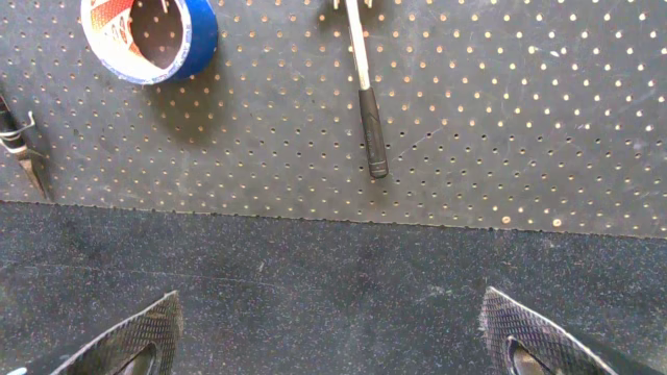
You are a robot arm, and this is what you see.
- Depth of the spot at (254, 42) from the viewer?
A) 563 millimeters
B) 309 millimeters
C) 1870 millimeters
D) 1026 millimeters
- B
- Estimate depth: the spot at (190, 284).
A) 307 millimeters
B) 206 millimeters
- A
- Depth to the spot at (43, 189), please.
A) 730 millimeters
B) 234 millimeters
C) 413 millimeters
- C
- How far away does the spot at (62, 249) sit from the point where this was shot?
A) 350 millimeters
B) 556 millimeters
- A
